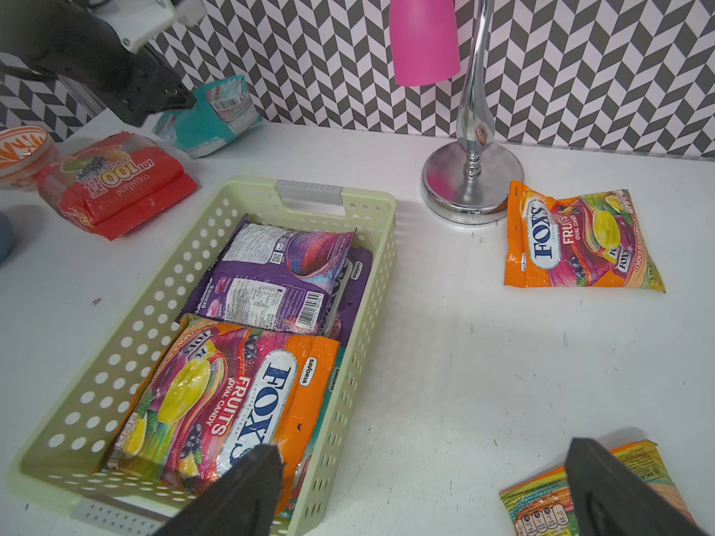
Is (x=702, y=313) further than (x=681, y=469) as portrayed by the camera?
Yes

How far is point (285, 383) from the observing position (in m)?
0.273

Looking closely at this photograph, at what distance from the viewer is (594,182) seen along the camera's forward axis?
1.335 feet

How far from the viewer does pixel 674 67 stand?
0.325 metres

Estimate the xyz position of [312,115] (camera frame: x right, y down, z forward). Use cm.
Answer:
(-7.4, -25.4, 56.2)

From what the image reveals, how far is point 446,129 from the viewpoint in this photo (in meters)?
0.491

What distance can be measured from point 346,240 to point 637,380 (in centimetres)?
33.2

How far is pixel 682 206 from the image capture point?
35.9 centimetres

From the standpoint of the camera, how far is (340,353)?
307mm

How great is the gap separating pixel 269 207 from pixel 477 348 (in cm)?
28.7

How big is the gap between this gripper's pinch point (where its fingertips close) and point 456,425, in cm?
20.8

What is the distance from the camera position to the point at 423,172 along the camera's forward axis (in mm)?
442

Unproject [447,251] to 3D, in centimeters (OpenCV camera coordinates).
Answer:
(12.0, -2.0, 37.5)

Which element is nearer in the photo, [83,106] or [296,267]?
[296,267]

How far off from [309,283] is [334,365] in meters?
0.085

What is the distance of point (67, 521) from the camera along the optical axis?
28.9cm

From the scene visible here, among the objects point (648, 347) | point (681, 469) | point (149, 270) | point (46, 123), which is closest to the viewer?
point (681, 469)

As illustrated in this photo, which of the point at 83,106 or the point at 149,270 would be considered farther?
the point at 83,106

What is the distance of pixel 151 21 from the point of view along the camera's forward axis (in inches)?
12.75

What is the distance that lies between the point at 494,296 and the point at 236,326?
0.279 metres

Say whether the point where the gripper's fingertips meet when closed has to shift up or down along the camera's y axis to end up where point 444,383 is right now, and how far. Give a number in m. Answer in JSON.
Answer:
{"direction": "down", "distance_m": 0.054}

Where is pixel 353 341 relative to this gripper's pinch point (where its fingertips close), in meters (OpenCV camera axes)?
(-0.021, 0.004, 0.163)

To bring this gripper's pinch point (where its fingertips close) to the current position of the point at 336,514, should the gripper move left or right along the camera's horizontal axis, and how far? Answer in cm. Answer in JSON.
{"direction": "left", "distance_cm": 3.6}

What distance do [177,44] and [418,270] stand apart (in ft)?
1.759

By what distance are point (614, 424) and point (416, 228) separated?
29.3cm

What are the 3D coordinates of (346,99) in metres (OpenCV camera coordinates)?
(-0.013, -0.261, 0.515)

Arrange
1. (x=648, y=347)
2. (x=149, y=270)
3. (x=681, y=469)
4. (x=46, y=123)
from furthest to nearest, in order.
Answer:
1. (x=46, y=123)
2. (x=149, y=270)
3. (x=648, y=347)
4. (x=681, y=469)
